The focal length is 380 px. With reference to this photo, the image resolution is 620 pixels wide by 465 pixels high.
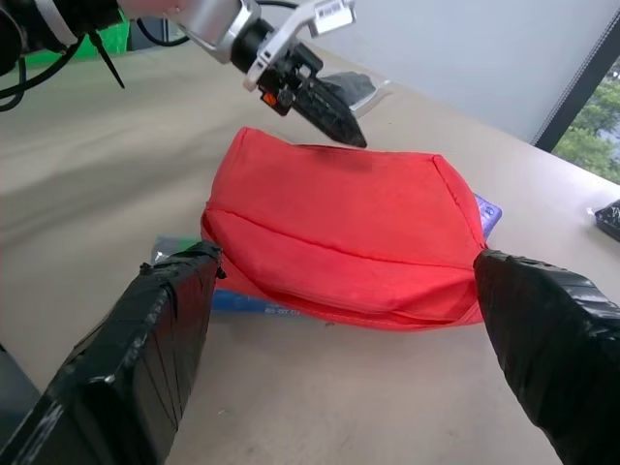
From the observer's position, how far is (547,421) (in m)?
0.070

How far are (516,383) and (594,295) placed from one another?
0.024 meters

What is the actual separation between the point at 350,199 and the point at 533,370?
0.257 m

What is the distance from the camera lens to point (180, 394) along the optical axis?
0.074 m

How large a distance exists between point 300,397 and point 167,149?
1.052 feet

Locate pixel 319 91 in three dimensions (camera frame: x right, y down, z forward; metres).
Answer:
(0.013, -0.131, 0.349)

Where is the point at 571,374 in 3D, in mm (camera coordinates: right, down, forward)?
(46, 24, 64)

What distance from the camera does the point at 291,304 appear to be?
0.849 feet

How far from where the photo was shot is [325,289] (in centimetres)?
24.9

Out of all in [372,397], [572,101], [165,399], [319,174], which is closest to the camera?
[165,399]

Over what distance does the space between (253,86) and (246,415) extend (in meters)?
0.273

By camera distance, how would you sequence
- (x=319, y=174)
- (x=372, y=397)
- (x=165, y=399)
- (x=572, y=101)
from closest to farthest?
(x=165, y=399) < (x=372, y=397) < (x=319, y=174) < (x=572, y=101)

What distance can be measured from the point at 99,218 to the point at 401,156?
294 millimetres

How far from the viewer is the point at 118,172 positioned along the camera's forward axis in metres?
0.394

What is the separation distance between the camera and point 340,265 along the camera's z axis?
26.5 cm

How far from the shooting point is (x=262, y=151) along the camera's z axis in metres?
0.346

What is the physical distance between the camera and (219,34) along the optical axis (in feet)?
1.076

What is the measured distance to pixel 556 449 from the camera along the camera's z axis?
69 mm

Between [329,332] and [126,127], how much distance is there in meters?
0.352

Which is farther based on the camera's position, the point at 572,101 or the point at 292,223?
the point at 572,101

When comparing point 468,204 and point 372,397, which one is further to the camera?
point 468,204

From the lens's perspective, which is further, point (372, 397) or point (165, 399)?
point (372, 397)

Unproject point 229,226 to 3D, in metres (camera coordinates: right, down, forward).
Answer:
(-0.055, -0.005, 0.276)
